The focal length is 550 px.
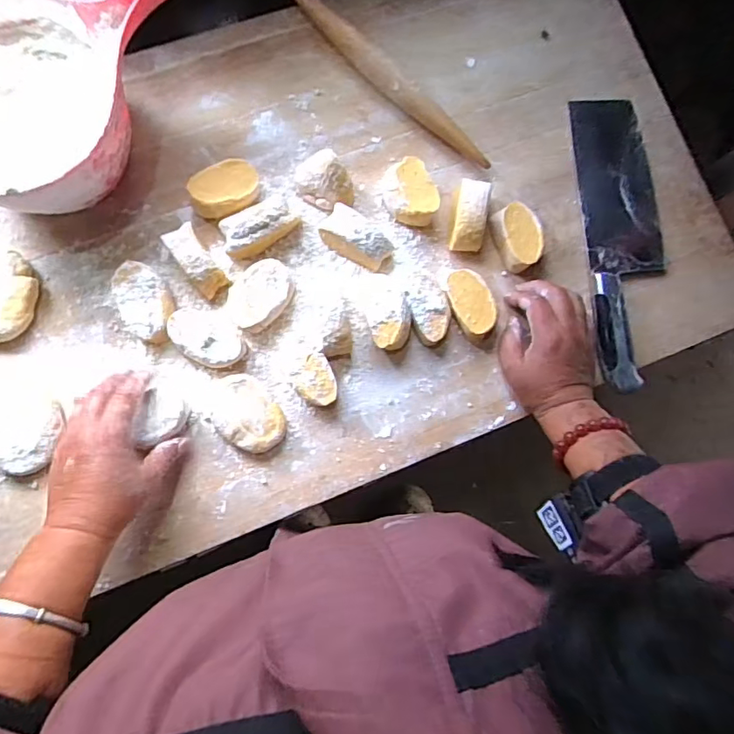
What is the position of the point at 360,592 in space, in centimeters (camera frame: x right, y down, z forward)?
(-0.3, 10.9, 26.3)

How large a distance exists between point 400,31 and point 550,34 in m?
0.143

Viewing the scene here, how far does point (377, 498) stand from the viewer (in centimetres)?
124.8

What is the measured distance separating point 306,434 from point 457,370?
0.479 ft

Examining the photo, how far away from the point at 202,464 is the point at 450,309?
0.251 m

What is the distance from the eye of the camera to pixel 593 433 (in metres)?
0.420

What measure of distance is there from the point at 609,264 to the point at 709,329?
110 millimetres

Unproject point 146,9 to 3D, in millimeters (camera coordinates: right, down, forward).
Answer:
(-158, -257, 391)

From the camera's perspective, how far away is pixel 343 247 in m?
0.465

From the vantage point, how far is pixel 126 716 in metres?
0.213

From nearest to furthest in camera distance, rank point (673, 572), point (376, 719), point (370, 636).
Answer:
point (376, 719) → point (370, 636) → point (673, 572)

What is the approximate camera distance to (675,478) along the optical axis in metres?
0.334

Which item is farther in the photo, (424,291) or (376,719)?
(424,291)

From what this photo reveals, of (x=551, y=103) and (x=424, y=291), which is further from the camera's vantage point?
(x=551, y=103)

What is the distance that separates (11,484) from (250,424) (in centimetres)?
20.5

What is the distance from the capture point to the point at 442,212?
0.507 m

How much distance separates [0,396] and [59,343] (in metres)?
0.062

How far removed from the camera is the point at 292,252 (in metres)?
0.489

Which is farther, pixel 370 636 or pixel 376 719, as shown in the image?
pixel 370 636

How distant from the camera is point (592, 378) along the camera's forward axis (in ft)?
1.527

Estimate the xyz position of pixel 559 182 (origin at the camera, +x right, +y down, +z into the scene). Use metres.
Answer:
(0.179, -0.172, 0.507)

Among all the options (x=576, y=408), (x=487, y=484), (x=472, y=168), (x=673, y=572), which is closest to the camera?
(x=673, y=572)

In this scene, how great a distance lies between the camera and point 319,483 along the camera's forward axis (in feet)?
1.542
